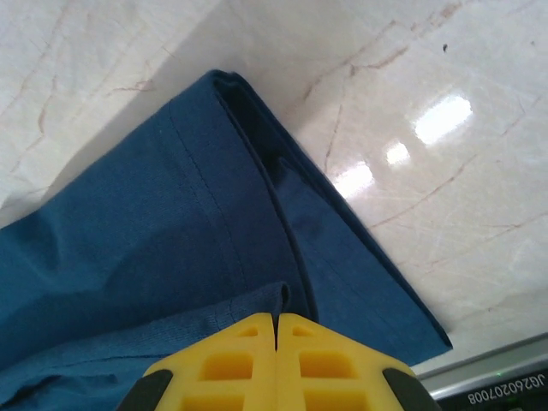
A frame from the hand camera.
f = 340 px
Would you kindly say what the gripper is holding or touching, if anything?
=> The gripper's fingertips appear to be touching a fold of the blue fabric.
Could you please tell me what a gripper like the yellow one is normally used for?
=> It is normally used for grasping and moving objects.
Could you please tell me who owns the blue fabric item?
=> The photo can't show that.
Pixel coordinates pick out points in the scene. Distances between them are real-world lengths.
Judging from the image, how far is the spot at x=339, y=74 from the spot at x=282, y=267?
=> about 73 mm
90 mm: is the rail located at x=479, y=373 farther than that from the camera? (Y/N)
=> Y
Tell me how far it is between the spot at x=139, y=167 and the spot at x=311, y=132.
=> about 70 mm
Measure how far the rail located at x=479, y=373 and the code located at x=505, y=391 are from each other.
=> about 19 mm
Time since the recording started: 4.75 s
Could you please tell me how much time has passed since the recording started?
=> 4.75 s have passed since the recording started.
